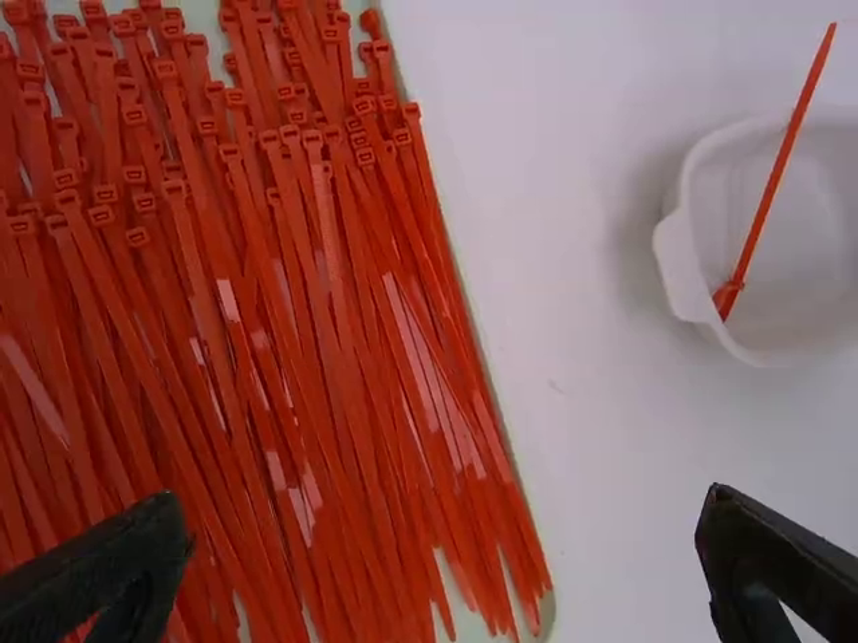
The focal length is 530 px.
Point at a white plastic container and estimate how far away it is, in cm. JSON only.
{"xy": [794, 314], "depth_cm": 35.4}
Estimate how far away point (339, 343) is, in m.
0.251
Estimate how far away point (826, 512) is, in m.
0.355
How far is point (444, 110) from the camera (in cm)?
28.9
